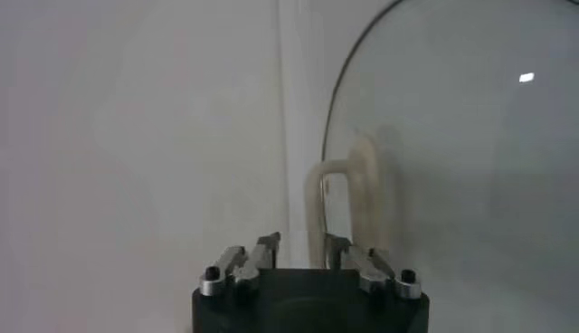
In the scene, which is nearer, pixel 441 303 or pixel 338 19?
pixel 441 303

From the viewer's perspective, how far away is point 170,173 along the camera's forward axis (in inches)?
19.16

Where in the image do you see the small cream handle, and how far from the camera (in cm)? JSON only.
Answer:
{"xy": [336, 195], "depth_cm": 31.5}

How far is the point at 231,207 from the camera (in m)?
0.513

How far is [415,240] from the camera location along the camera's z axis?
202mm

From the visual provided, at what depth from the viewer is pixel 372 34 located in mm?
226

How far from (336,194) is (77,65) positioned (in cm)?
43.2

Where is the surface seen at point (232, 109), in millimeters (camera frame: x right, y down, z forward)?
(-99, -98, 500)

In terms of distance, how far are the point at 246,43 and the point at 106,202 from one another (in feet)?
1.121

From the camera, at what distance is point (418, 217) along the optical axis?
0.198m

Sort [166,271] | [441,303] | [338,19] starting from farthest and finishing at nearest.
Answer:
[166,271] → [338,19] → [441,303]

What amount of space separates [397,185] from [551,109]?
0.119 meters

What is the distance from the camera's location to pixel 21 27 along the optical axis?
16.71 inches

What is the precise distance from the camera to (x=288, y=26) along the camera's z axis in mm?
429

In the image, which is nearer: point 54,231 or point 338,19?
point 338,19

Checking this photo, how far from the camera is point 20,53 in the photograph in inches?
16.81

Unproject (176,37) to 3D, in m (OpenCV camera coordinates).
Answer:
(-0.182, -0.207, 0.471)

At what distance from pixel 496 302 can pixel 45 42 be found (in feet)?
1.964
